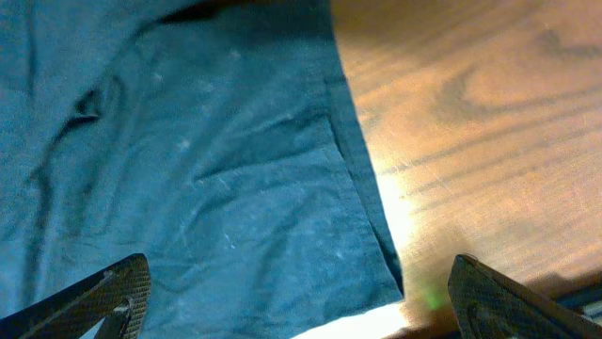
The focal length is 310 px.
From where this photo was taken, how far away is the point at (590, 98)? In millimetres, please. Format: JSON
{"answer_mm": 223}
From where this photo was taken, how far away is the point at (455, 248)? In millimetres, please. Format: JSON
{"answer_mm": 256}
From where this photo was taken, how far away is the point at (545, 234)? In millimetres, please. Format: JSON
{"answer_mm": 247}
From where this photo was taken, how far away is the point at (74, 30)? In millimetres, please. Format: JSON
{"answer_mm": 234}
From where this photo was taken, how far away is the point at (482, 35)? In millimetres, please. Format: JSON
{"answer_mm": 219}
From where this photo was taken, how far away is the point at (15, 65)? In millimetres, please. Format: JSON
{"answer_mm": 240}
